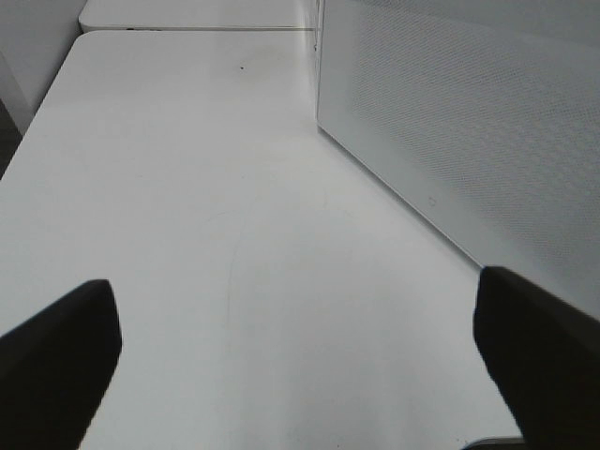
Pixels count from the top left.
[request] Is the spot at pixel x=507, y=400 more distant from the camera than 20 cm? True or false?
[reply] false
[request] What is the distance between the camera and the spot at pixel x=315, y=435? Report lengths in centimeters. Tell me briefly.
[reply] About 33.3 cm.
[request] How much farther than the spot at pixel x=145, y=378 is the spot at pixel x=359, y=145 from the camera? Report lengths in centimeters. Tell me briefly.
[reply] 12.4 cm behind.
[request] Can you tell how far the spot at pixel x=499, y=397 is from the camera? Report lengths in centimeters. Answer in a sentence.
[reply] Its depth is about 35.3 cm.
